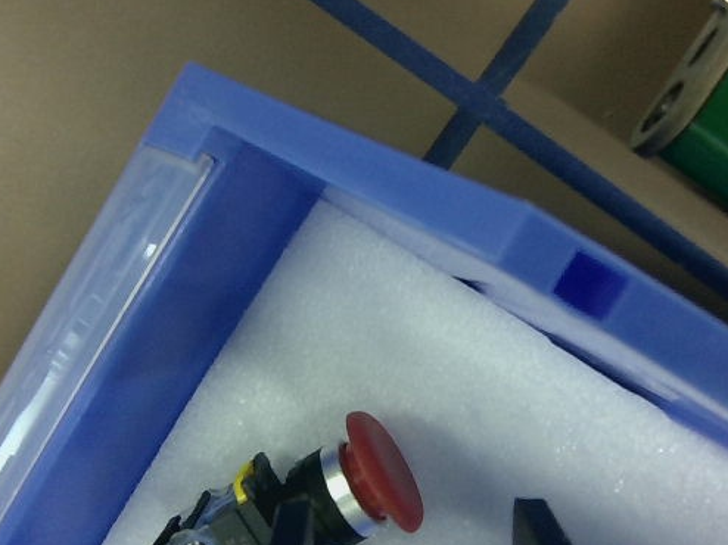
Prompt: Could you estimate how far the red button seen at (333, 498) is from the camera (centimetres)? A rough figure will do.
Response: Roughly 19 centimetres.

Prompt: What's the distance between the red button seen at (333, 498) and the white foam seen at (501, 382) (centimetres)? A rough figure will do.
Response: approx 7 centimetres

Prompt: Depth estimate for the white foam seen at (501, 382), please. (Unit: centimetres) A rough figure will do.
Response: It's 22 centimetres away.

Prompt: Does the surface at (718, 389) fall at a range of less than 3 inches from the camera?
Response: No.

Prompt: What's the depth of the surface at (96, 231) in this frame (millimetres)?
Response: It's roughly 202 millimetres from the lens.

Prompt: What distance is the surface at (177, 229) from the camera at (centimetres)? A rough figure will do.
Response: It's 19 centimetres away.

